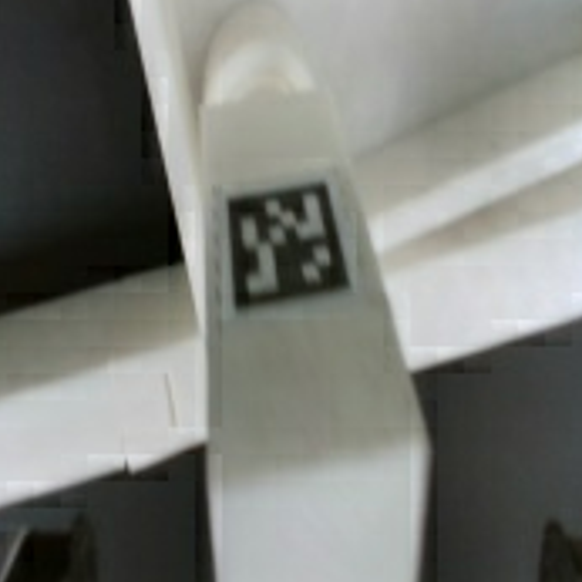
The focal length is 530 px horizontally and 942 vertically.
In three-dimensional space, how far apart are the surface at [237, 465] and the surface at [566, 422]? 19 centimeters
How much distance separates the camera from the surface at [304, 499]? That's 7 centimeters.
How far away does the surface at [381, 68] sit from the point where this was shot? 17 centimeters from the camera.
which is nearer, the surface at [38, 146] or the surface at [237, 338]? The nearer one is the surface at [237, 338].
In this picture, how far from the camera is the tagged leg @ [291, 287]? Maybe 9 centimeters.
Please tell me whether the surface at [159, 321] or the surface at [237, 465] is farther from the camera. I think the surface at [159, 321].
